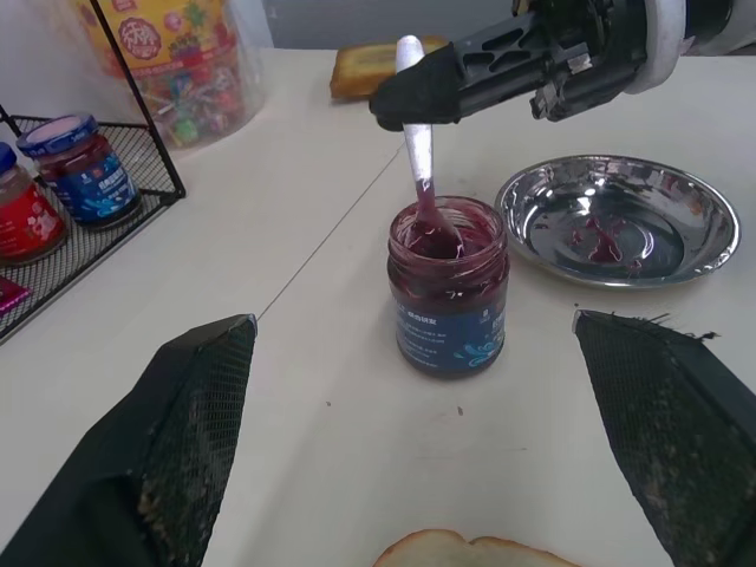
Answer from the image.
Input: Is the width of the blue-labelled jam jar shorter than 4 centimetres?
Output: No.
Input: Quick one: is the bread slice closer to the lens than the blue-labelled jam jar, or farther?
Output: farther
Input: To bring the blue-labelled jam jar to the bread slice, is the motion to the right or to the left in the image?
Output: right
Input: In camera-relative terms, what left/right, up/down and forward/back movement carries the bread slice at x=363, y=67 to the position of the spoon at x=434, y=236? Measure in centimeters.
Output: 4.3 to the right, 23.4 down and 32.0 back
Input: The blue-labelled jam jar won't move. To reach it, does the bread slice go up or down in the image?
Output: down
